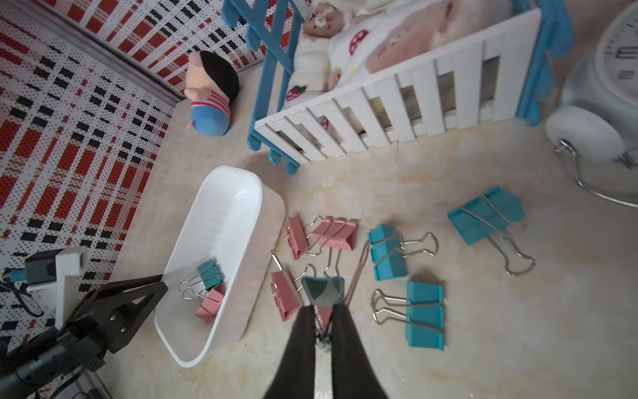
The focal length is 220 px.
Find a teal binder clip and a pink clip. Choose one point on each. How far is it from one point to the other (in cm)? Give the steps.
Teal binder clip: pixel (422, 318), depth ≈ 19.8 cm
Pink clip: pixel (297, 241), depth ≈ 29.7 cm
Offset across the image ≈ 12.8 cm
Depth offset = 29.7 - 19.8 = 9.9 cm
Straight-line distance = √(offset across the image² + depth offset²) = √(12.8² + 9.9²) = 16.2 cm
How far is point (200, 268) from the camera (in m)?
0.388
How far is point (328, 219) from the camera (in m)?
0.295
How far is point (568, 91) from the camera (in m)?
0.192
